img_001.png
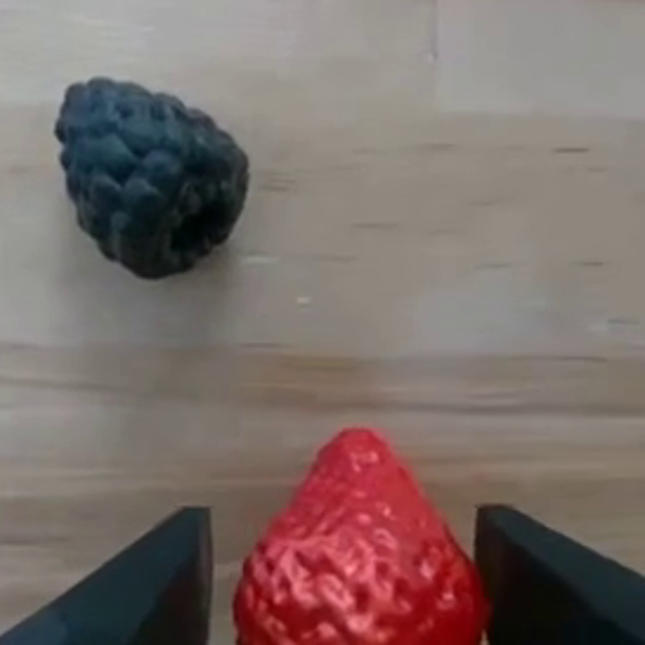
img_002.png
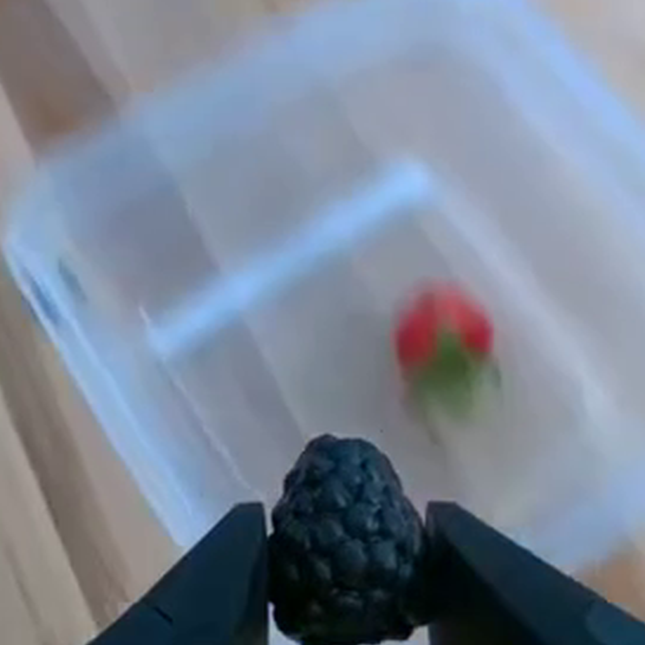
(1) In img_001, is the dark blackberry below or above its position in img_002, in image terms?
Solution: Above.
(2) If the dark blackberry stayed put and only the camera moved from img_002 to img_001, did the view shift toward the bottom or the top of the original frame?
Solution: The bottom.
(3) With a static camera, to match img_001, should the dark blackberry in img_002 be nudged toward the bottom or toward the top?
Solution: Toward the top.
